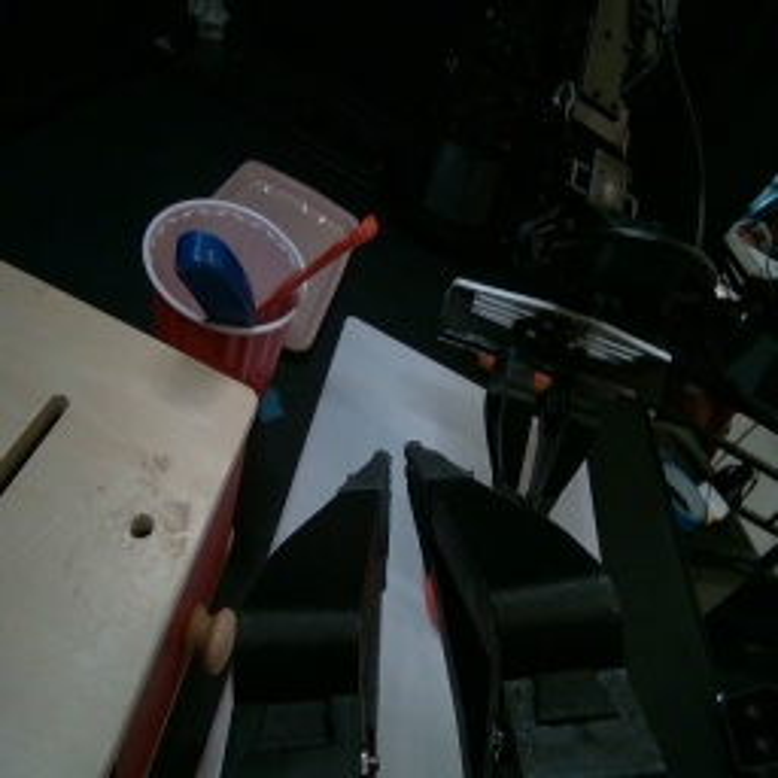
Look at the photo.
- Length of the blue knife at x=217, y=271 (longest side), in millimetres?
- 54 mm
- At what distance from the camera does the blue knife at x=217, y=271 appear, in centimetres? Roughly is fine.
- 21 cm
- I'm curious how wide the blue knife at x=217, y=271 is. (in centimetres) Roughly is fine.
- 3 cm
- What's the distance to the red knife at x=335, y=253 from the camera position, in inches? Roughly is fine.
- 10 in
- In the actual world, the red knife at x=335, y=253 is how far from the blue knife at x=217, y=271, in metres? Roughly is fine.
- 0.06 m
